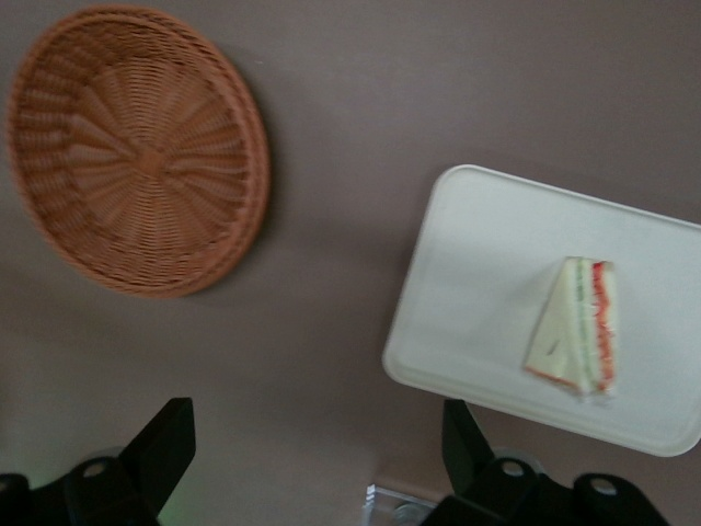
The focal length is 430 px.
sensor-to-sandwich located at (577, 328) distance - 47.6 cm
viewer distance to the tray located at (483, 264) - 47.1 cm
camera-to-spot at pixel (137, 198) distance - 49.4 cm
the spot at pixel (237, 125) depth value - 44.4 cm
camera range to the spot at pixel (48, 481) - 63.2 cm
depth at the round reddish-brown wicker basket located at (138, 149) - 48.0 cm
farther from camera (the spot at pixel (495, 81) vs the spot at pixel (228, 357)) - The spot at pixel (228, 357)
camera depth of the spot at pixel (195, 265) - 47.6 cm
